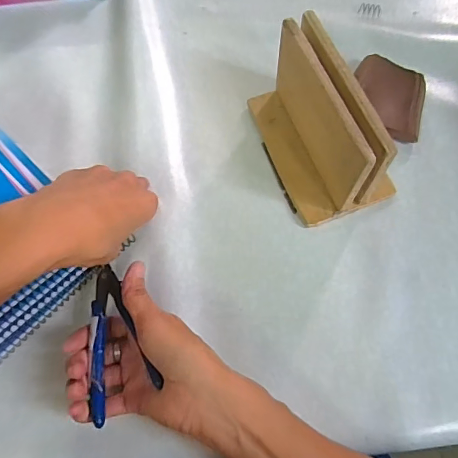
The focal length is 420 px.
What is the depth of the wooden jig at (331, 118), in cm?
39.0
